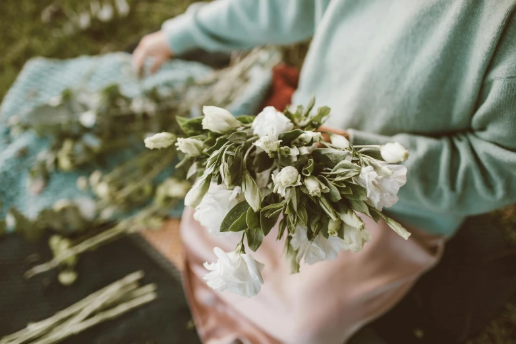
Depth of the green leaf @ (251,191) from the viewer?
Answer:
58.5cm
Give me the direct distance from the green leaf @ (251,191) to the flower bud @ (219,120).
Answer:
9.7cm
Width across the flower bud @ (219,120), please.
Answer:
2.9cm
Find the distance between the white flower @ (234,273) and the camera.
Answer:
57.4cm
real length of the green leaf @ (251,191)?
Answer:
4.9cm
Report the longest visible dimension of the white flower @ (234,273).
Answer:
6.9cm
